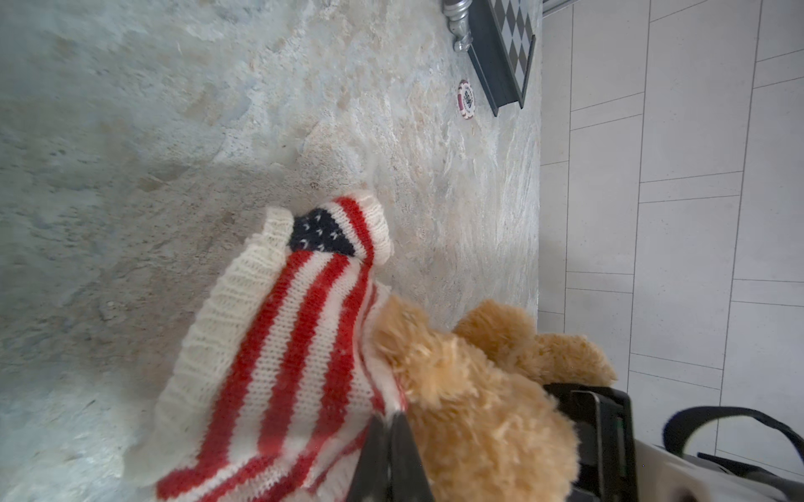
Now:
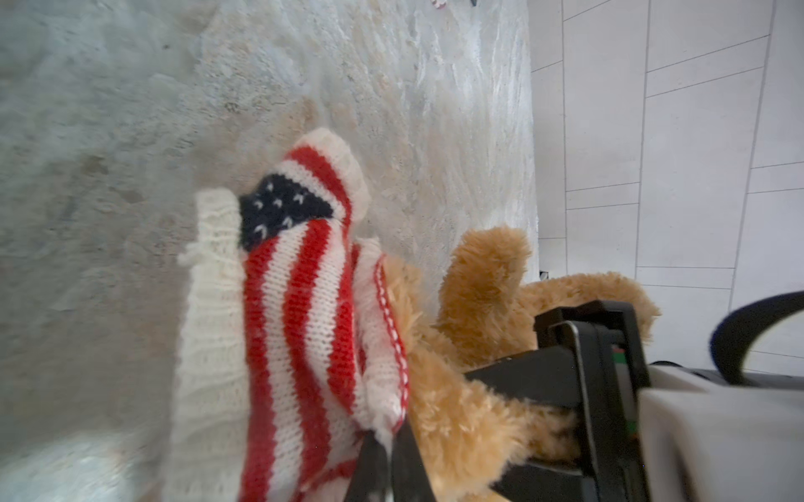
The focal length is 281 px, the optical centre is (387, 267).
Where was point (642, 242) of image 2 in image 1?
[636, 331]
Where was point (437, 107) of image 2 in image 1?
[457, 191]
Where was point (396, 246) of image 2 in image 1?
[411, 298]
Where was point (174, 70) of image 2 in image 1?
[285, 160]
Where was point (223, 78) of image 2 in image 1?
[312, 166]
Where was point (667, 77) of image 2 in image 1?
[657, 190]
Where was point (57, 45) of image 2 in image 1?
[228, 145]
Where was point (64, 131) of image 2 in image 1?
[218, 196]
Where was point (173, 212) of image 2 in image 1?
hidden
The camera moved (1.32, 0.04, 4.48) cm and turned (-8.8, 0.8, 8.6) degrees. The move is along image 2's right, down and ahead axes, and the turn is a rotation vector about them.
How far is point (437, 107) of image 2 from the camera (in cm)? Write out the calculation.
Match in image 1: (457, 191)
Lens distortion: small, but non-square pixels can throw off triangulation
Depth ≈ 28.0 cm
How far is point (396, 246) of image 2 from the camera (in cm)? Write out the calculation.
Match in image 1: (411, 298)
Lens distortion: small
With the camera's turn undone = (411, 298) rotated by (8.8, -0.8, -8.6) degrees = (408, 251)
Disparity in x = 408 - 396 = 12 px
Pixels from centre = 408 - 387 = 21 px
Depth = (focal length * move right - pixels from centre * move ahead) / disparity = (281 * 1.32 - 21 * 4.48) / 12 = (370.92 - 94.08) / 12 = 276.84 / 12 = 23.1 cm
